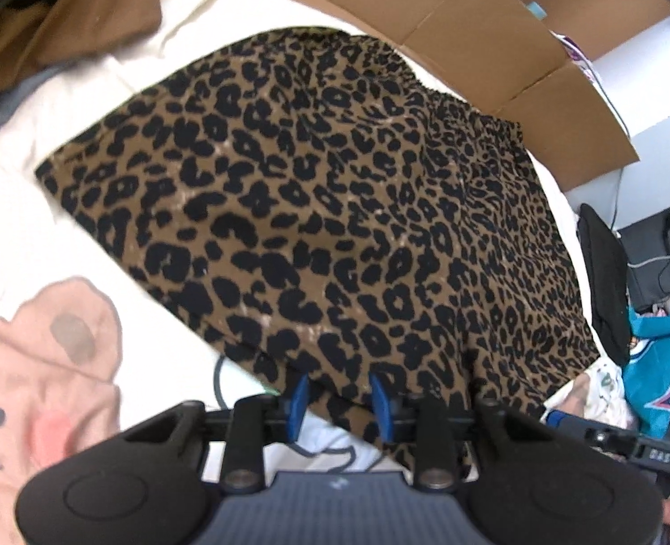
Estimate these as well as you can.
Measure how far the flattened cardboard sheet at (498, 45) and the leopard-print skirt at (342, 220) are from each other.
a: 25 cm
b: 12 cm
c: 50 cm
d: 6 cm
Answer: c: 50 cm
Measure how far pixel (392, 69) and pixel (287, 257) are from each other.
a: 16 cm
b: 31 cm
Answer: b: 31 cm
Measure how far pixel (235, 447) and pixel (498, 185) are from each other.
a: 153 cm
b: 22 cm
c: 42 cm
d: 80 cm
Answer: c: 42 cm
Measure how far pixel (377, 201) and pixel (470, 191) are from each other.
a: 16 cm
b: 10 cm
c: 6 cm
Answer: a: 16 cm
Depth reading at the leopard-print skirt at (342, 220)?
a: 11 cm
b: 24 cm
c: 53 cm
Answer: b: 24 cm
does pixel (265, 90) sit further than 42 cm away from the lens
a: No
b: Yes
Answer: a: No
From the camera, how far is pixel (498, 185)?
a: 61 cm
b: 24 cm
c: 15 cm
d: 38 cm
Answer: d: 38 cm
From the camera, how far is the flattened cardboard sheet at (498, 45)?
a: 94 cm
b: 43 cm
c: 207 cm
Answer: b: 43 cm
